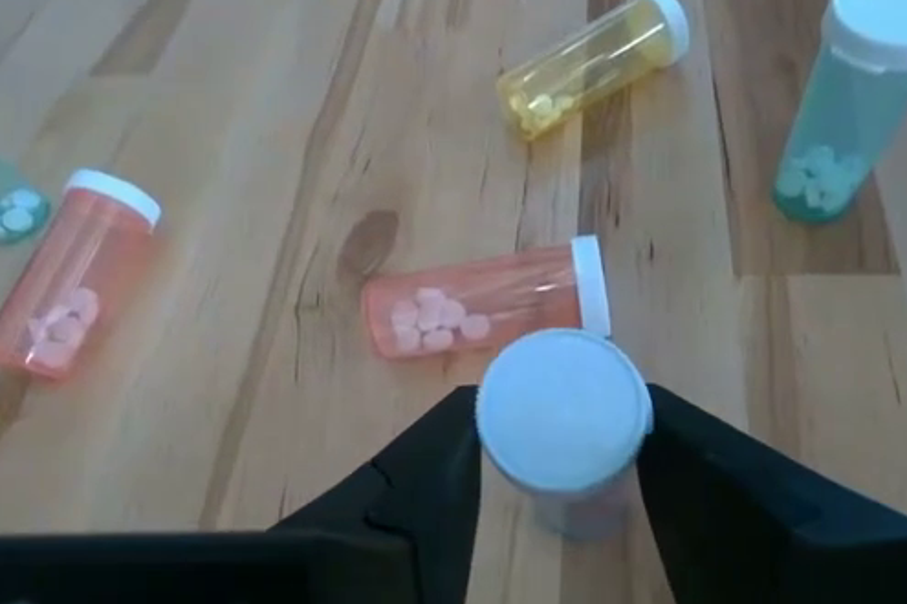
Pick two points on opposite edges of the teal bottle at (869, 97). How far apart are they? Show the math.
Actual span: about 2.6 cm
Edge pixels: (816, 62), (905, 121)
Span in pixels = sqrt((905 - 816)^2 + (121 - 62)^2) = 107 px
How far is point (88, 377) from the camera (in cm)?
17.5
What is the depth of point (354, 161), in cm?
20.5
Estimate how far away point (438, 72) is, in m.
0.222
